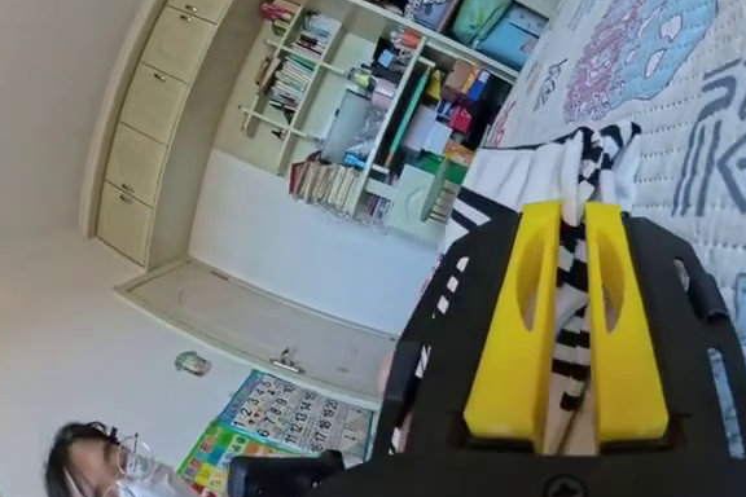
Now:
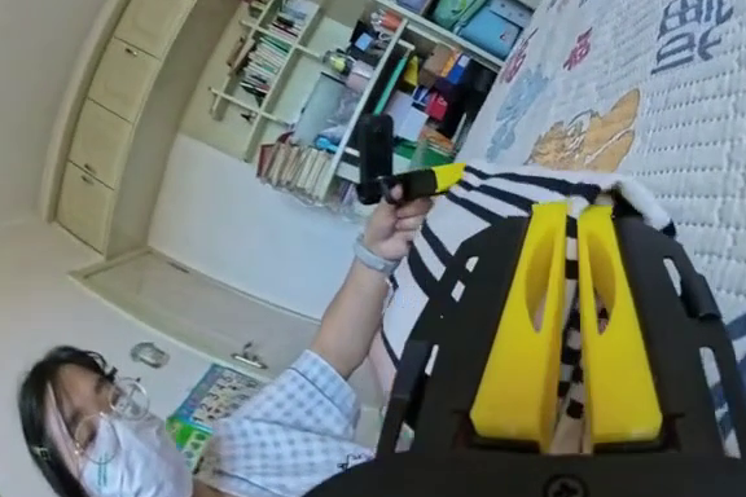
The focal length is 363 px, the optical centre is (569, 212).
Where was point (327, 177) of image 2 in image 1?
[355, 193]
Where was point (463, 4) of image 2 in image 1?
[480, 18]
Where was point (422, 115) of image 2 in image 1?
[446, 129]
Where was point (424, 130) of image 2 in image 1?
[448, 143]
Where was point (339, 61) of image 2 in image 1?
[364, 78]
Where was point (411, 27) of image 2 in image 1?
[430, 44]
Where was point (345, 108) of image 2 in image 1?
[370, 125]
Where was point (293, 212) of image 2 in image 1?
[326, 224]
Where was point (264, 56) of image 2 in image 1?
[290, 74]
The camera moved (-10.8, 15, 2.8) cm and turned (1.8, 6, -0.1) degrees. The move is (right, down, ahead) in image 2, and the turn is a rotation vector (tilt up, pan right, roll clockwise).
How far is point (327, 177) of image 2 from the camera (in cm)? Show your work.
In image 1: (355, 193)
Lens distortion: too large to triangulate
Depth by eye ≈ 185.2 cm
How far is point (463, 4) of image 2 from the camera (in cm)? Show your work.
In image 1: (480, 18)
Lens distortion: too large to triangulate
Depth by eye ≈ 214.8 cm
